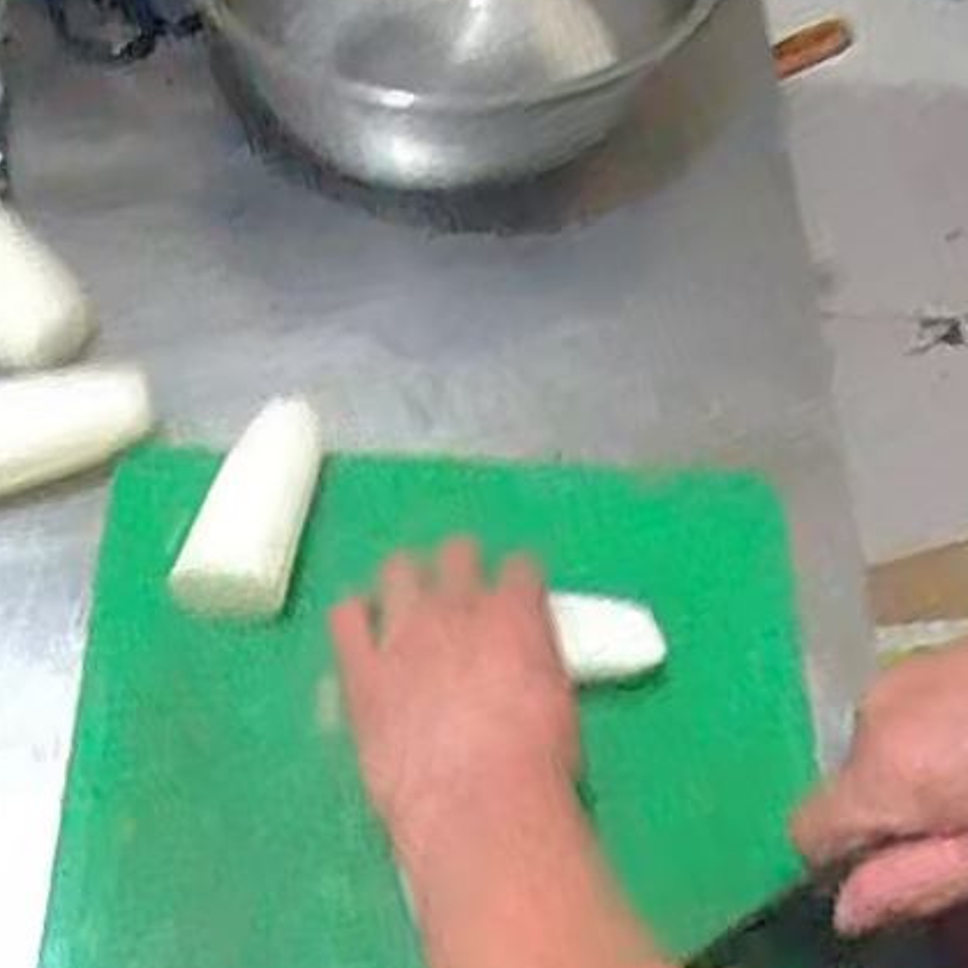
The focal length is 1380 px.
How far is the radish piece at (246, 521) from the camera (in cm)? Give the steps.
Edges: (281, 396), (219, 616)
True size ≈ 10.7 cm
Size in the image = √((281 - 219)² + (616 - 396)²) = 229 px
Depth = focal length · true size / size in the image = 1380 · 10.7 / 229 = 64.5 cm
